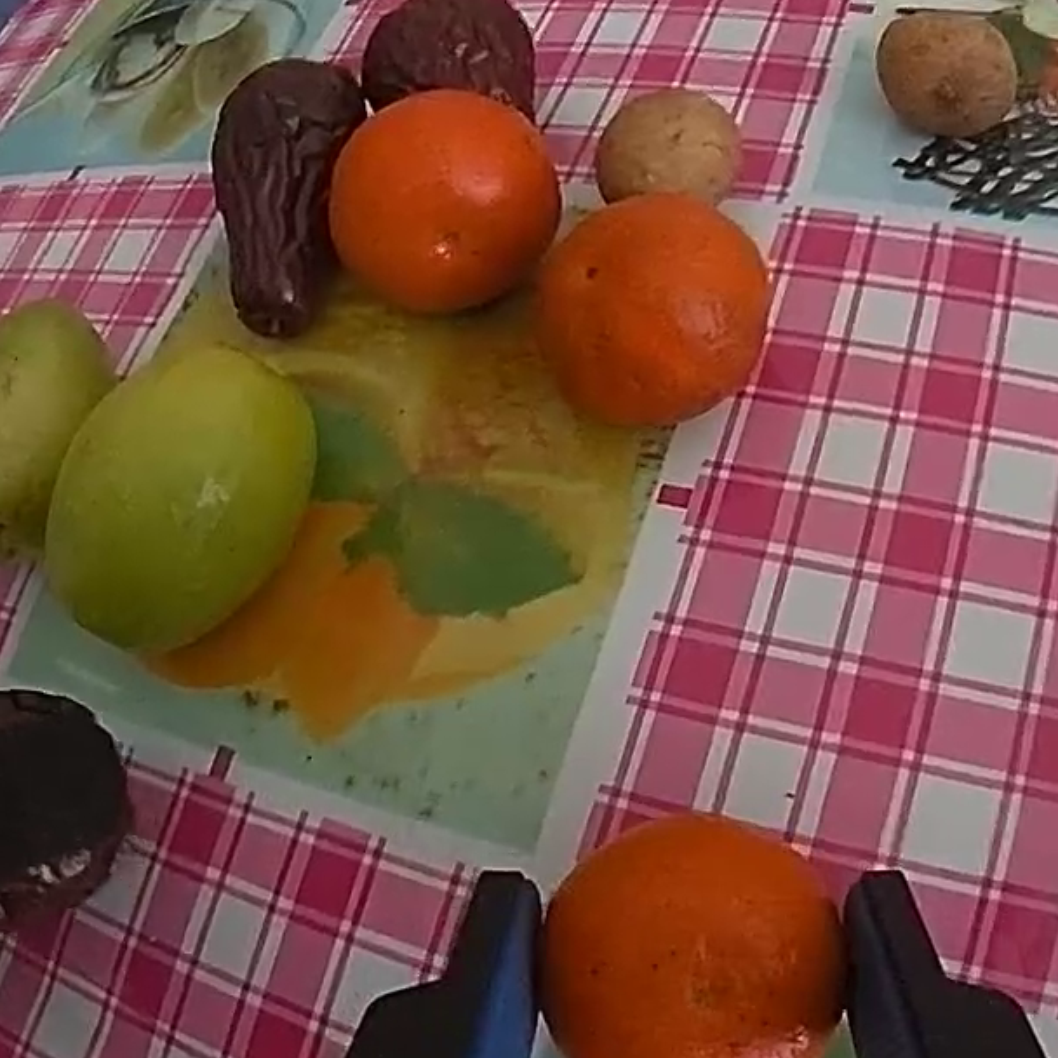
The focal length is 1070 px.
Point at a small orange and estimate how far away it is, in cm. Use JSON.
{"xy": [651, 293], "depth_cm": 14.4}
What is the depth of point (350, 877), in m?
0.149
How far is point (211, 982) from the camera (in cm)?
14.6
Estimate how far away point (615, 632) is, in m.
0.158
